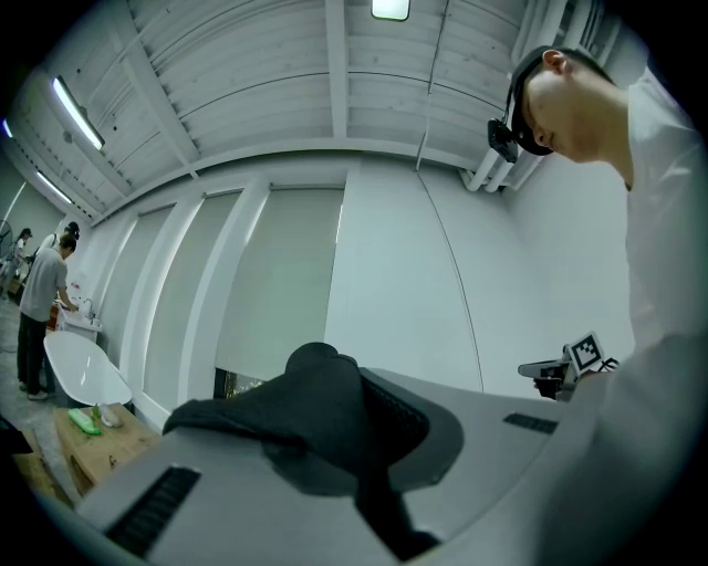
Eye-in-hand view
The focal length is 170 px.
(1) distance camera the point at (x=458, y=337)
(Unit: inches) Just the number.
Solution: 30.6
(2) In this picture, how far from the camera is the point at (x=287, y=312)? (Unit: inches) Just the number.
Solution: 40.2
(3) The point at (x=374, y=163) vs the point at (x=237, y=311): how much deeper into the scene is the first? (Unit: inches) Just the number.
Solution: 11.2
